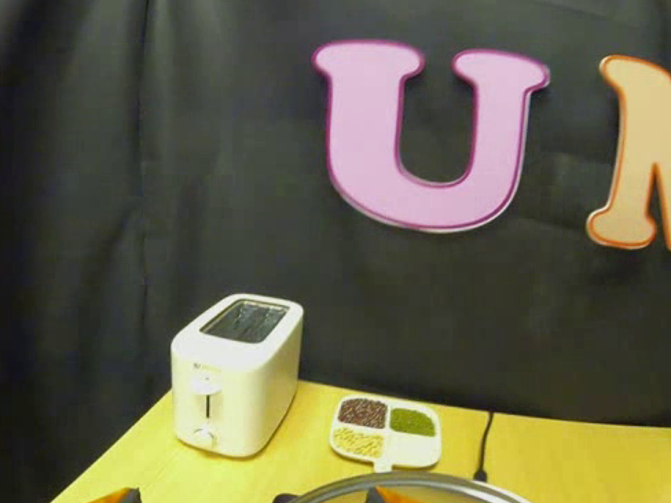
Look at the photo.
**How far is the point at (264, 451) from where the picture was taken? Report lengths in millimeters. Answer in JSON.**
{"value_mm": 493}

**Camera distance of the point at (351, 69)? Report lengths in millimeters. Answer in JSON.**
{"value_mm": 567}

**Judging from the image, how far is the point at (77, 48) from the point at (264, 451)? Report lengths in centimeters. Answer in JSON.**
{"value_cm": 71.9}

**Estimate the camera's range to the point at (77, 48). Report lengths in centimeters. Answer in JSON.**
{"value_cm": 52.5}

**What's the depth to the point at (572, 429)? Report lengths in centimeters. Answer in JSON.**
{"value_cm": 59.4}

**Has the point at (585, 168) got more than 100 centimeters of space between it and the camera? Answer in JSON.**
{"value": false}

